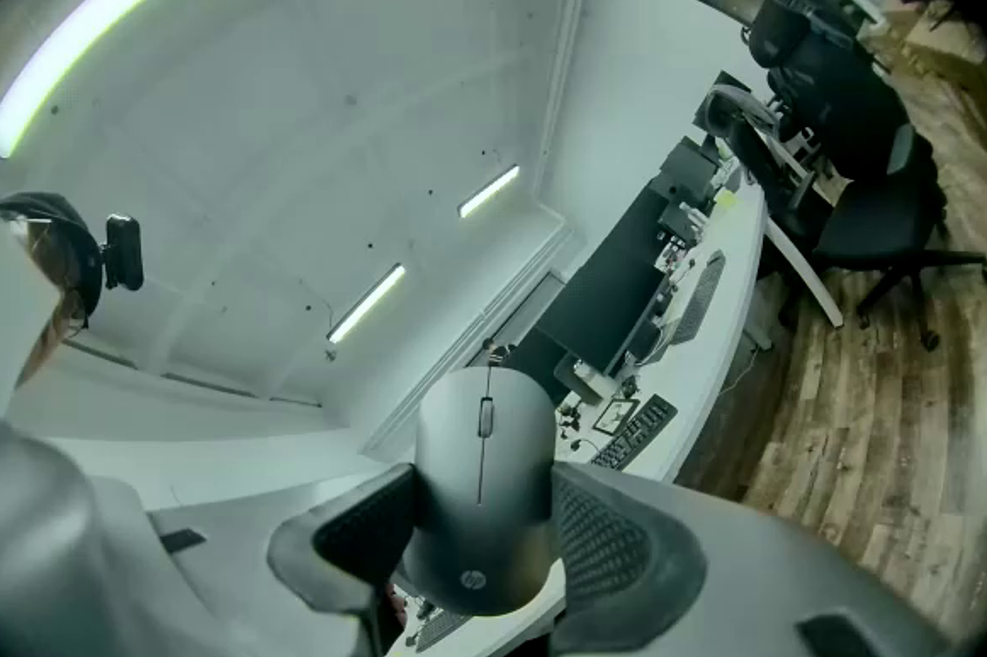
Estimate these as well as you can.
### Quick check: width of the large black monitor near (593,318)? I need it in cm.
31.1 cm

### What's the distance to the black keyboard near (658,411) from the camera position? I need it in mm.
598 mm

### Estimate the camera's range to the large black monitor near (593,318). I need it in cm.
92.3 cm

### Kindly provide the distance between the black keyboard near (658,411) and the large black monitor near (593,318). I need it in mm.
425 mm

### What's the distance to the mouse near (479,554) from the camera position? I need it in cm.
8.9 cm

